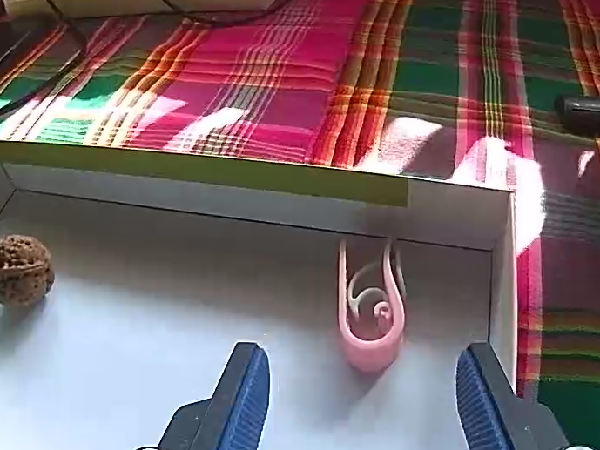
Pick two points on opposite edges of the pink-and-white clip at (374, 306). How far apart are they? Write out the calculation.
True span ≈ 2.2 cm
Edge pixels: (338, 306), (403, 306)
Apparent span = 403 - 338 = 65 px
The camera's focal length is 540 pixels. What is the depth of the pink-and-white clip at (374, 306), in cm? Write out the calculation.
Distance = focal length × true span / apparent span = 540 × 2.2 / 65 = 18.3 cm
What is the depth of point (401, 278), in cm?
18.4
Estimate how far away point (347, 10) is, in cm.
35.2
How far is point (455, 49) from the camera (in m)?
0.318
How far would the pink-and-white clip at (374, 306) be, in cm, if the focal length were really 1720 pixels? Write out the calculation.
Distance = focal length × true span / apparent span = 1720 × 2.2 / 65 = 58.2 cm
